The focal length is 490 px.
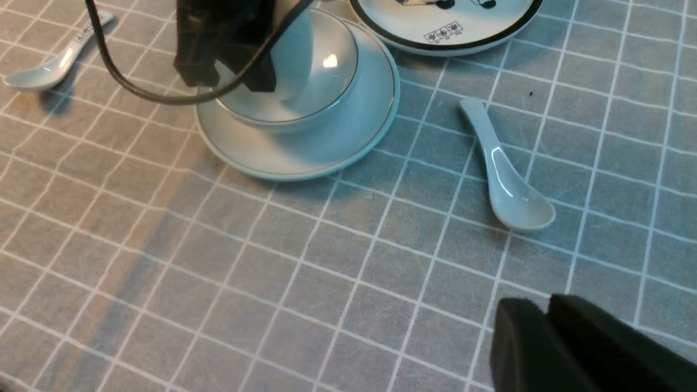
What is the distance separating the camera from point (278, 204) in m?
0.409

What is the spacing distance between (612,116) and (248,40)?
307 mm

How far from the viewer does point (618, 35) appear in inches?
18.22

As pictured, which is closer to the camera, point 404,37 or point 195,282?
point 195,282

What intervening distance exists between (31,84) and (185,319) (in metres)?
0.276

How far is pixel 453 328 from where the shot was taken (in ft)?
1.165

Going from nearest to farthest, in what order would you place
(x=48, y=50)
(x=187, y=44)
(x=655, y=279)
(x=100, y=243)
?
(x=187, y=44), (x=655, y=279), (x=100, y=243), (x=48, y=50)

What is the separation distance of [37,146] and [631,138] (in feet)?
1.708

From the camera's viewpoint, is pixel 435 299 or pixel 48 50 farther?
pixel 48 50

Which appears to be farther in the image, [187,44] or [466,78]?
[466,78]

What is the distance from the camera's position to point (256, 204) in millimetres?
410

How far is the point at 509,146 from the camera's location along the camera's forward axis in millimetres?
418

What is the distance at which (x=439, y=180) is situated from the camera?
0.409 metres

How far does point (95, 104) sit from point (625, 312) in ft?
1.586

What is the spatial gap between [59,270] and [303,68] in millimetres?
252

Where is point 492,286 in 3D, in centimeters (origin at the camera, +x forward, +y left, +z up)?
(36.7, -10.0, -6.0)

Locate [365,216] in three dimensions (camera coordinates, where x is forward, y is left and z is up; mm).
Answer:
(399, -6, -9)

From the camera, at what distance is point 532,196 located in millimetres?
392

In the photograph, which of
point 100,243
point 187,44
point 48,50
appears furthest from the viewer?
point 48,50

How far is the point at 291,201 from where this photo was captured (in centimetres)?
40.9

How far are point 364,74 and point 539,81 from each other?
15.8cm

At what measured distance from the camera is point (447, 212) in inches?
15.58

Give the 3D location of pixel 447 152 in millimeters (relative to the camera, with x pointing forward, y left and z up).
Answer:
(420, -76, 45)
